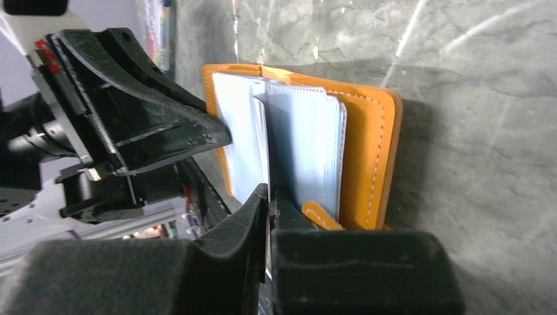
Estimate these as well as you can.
1. How far back from the lens is the point at (360, 209)? Round it.
0.10 m
2. Farther one, the point at (246, 153) or the point at (341, 104)?
the point at (246, 153)
3. Tell me how far it is between the point at (475, 50) and the point at (246, 153). Round it.
0.14 m
4. How far does the camera sit from the point at (395, 67)? Round it.
0.09 m
5. How far apart, point to point, are the point at (360, 209) and the point at (263, 105)? Round it.
0.07 m
6. is the camera less than 0.03 m away from the point at (475, 50)
Return a boolean.
false
7. For the point at (486, 284) and the point at (263, 105), which is farther from the camera?
the point at (263, 105)
